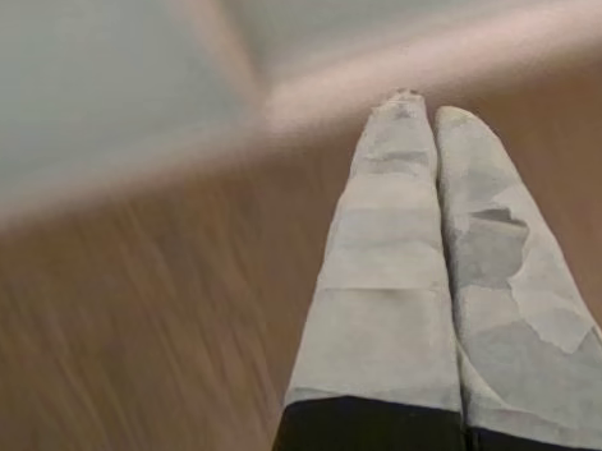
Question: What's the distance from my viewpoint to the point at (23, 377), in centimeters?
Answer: The depth is 81.3 centimeters.

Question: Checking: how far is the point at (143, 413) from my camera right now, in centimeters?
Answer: About 80.6 centimeters from the camera.

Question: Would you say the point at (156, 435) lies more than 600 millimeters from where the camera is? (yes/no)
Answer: Yes.

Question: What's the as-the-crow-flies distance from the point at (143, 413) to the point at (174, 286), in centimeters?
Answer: It's about 12.2 centimeters.

